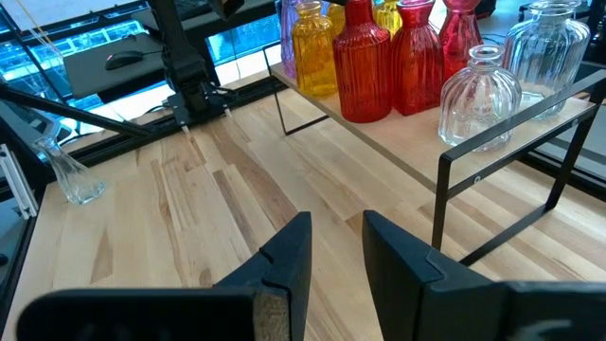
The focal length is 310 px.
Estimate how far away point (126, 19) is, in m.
3.047
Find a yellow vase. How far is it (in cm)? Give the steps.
Position in the image: (385, 14)
Opposite edges: (376, 22), (399, 17)
Size in pixels = √((399 − 376)² + (22 − 17)²) = 24 px
Physical size ≈ 2.4 cm
Distance from the camera = focal length × physical size / size in pixels = 310 × 2.4 / 24 = 31.0 cm
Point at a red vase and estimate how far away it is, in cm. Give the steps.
Position in the image: (361, 45)
Opposite edges: (336, 62), (389, 60)
Size in pixels = √((389 − 336)² + (62 − 60)²) = 53 px
Physical size ≈ 5.4 cm
Distance from the camera = focal length × physical size / size in pixels = 310 × 5.4 / 53 = 31.6 cm
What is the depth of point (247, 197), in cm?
51.2
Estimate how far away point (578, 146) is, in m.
0.331
